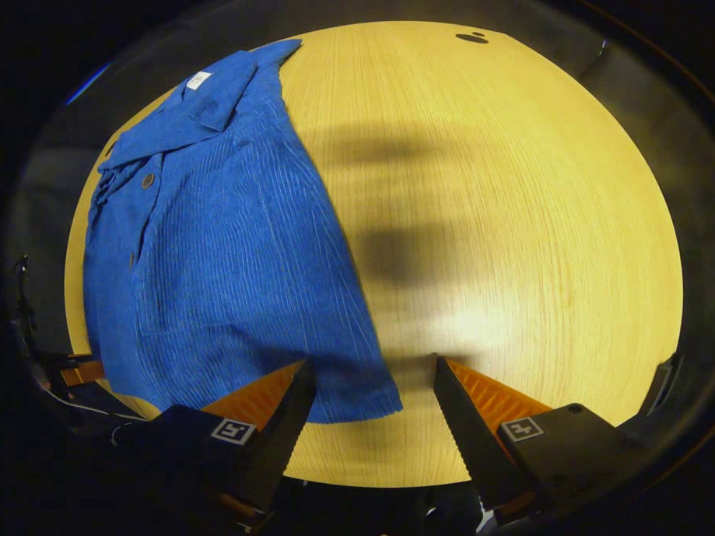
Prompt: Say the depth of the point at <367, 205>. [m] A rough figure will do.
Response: The point at <367, 205> sits about 0.16 m away.

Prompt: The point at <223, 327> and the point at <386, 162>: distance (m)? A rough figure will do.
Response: Straight line: 0.18 m.

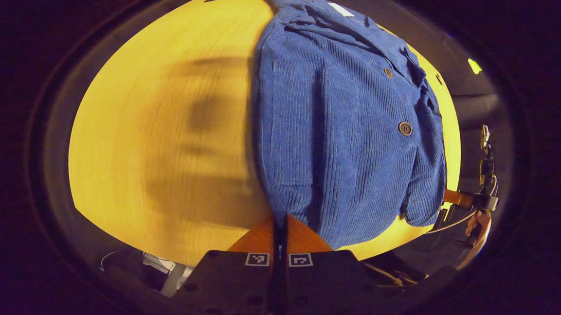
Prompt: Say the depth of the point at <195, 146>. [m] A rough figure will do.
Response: The point at <195, 146> sits about 0.13 m away.

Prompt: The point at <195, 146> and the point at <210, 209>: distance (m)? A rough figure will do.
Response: Straight line: 0.07 m.

